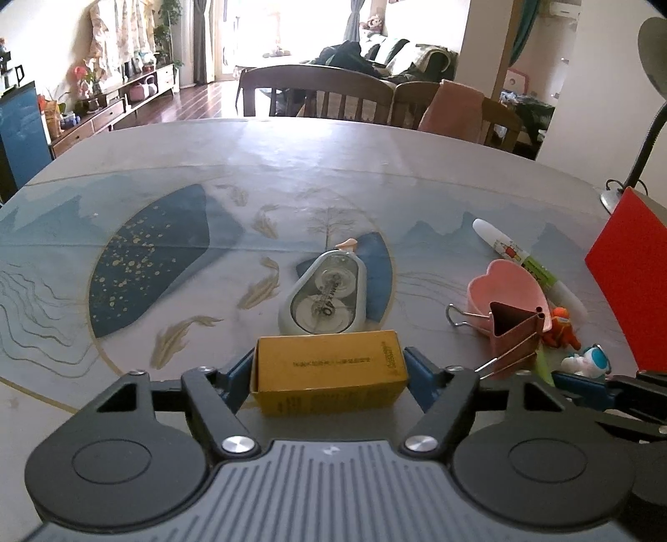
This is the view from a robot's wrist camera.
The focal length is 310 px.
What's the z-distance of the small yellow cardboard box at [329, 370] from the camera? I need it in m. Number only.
0.127

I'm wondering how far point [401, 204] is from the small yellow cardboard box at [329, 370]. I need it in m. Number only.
0.209

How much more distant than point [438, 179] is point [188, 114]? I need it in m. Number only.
2.368

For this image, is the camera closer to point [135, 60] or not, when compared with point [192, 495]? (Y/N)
N

